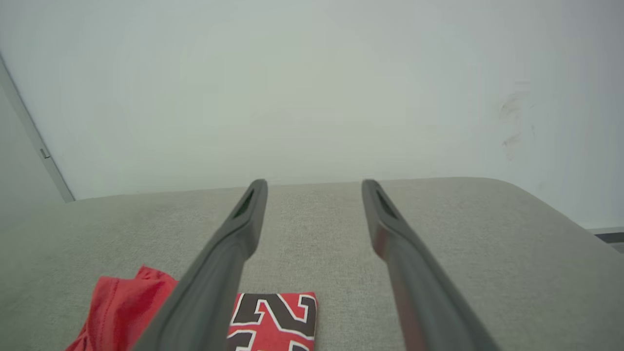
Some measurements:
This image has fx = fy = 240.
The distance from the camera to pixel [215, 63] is 614 mm.
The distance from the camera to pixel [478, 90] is 580 mm.
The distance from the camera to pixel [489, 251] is 291 mm.
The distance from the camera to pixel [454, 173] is 660 mm.
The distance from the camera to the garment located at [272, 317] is 212 mm.
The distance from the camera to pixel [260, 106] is 642 mm.
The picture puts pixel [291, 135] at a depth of 663 mm.
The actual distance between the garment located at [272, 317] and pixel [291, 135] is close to 507 mm.
